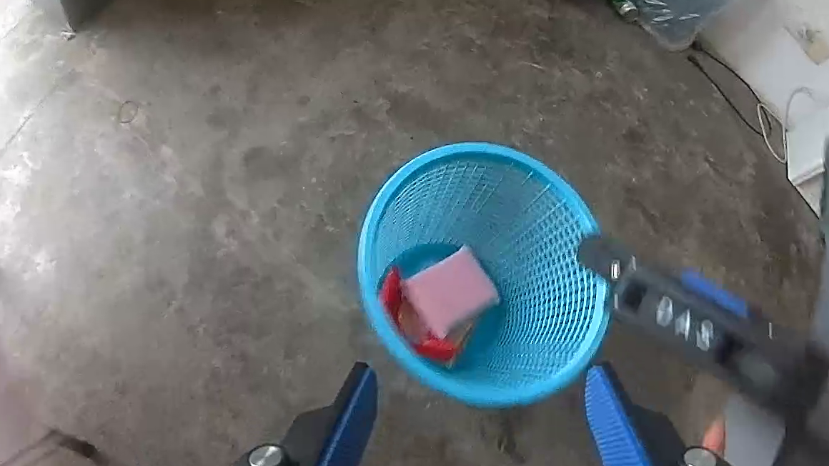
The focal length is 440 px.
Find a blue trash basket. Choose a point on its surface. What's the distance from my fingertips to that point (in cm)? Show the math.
Where the fingertips would meet: at (475, 382), depth ~ 13.1 cm
Blue trash basket: at (494, 201), depth ~ 50.6 cm
Ahead = object depth - fingertip depth = 50.6 - 13.1 = 37.5 cm
Right of the fingertips ~ 2.1 cm
Down from the fingertips ~ -11.2 cm
Distance = sqrt(ahead**2 + right**2 + down**2) = sqrt(37.5**2 + 2.1**2 + (-11.2)**2) = 39.2 cm
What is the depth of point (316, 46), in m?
0.637
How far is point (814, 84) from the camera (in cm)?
99.7
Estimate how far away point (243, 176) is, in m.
0.543
